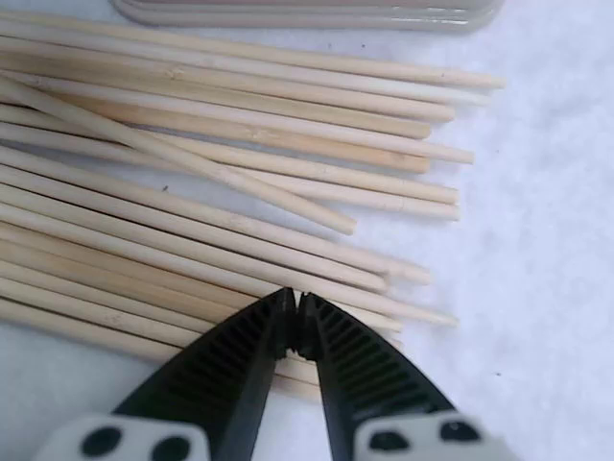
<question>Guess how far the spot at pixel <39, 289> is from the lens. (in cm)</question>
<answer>Roughly 14.9 centimetres.</answer>
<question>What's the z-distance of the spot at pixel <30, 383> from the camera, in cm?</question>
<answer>Roughly 14.9 centimetres.</answer>
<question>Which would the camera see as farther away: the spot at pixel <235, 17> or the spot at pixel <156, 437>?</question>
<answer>The spot at pixel <235, 17>.</answer>
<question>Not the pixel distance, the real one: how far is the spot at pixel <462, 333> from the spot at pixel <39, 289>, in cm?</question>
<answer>Roughly 15.1 centimetres.</answer>
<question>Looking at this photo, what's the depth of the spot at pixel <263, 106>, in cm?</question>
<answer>Roughly 16.1 centimetres.</answer>
